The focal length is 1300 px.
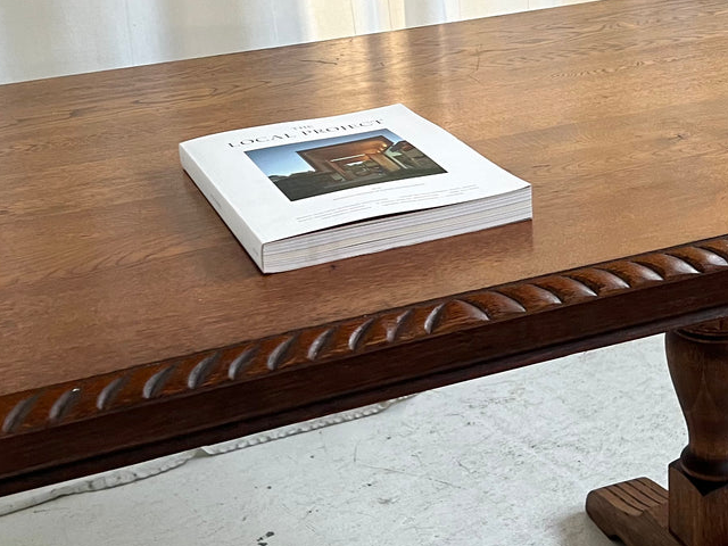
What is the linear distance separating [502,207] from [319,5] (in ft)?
4.31

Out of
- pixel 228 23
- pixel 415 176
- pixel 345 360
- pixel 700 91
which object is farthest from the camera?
pixel 228 23

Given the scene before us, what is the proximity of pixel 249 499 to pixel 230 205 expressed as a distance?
1048 millimetres

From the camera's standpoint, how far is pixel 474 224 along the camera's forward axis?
1082 millimetres

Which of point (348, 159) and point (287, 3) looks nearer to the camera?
point (348, 159)

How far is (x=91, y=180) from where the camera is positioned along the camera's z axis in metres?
1.31

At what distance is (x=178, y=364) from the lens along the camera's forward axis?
0.91m

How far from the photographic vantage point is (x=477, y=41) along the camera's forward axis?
175 cm

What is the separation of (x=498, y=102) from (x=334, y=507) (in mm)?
820

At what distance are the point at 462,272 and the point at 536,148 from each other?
320 millimetres

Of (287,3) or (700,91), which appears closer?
(700,91)

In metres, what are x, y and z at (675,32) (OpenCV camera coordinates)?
(0.42, -0.33, 1.73)

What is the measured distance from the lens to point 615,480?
6.62 ft

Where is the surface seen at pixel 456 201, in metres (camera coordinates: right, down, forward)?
(0.08, -0.06, 1.07)

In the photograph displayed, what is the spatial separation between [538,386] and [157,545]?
74cm

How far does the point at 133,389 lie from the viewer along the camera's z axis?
89 centimetres

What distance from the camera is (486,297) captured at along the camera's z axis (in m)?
0.96

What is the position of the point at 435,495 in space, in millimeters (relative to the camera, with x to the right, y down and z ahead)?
(111, 344, 2028)

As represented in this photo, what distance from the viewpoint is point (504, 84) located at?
1.53 metres

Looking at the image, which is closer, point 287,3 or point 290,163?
point 290,163

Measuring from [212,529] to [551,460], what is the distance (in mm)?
543

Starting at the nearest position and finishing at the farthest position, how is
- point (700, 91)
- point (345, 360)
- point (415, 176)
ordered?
1. point (345, 360)
2. point (415, 176)
3. point (700, 91)

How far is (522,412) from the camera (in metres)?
2.25
